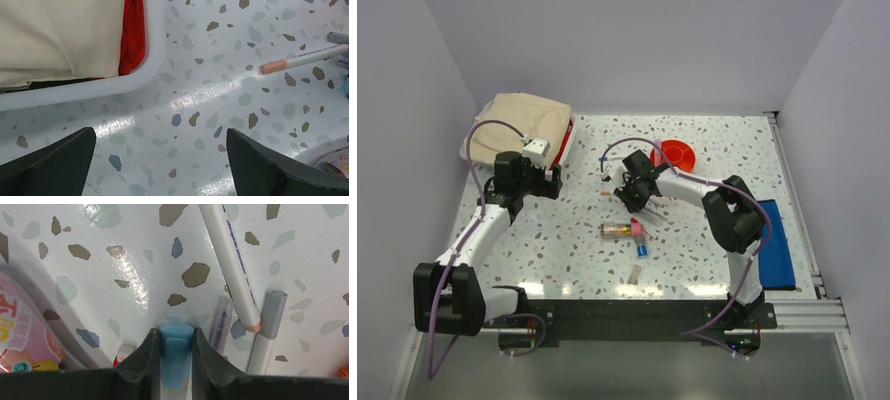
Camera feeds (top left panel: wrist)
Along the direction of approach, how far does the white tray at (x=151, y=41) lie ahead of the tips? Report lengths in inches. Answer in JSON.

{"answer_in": 3.1}

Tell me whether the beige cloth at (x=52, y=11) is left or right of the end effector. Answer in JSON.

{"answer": "left"}

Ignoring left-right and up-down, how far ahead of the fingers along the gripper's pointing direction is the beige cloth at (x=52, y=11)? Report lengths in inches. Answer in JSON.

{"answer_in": 2.7}

